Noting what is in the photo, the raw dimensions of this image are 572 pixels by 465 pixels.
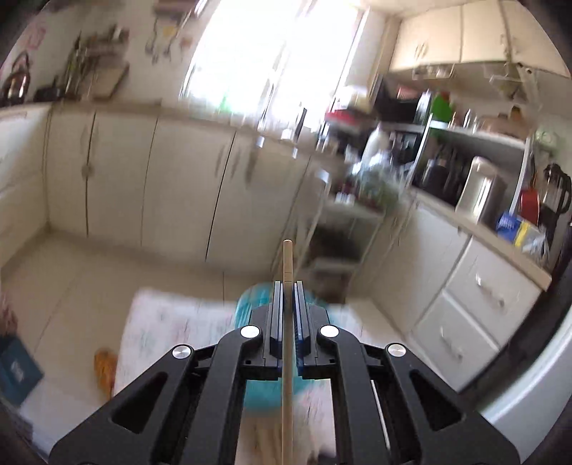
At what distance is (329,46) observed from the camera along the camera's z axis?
123.3cm

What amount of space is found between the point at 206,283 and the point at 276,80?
1.41m

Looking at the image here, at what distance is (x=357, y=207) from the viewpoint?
34.18 inches

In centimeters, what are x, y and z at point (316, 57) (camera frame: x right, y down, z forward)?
(24.9, -133.6, 127.3)

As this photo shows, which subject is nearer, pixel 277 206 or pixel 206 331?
pixel 206 331

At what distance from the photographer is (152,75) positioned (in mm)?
997

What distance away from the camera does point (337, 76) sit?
53.59 inches

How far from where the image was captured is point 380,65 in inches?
48.85

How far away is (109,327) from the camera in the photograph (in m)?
0.59

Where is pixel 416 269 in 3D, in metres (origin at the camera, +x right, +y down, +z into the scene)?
(0.530, 0.150, 0.760)

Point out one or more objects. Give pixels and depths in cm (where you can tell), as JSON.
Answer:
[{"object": "bright window", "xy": [272, 57]}, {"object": "cup", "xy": [250, 304]}, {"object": "floral cloth", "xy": [172, 322], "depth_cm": 33.0}]

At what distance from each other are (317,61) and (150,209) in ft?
5.05

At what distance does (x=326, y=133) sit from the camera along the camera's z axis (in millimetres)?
1435

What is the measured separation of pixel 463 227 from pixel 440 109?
2.742ft

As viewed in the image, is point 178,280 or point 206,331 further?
point 178,280

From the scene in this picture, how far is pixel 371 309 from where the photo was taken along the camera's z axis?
85.9 centimetres

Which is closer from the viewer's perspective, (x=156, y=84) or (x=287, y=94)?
(x=156, y=84)

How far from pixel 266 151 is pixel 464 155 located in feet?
3.99
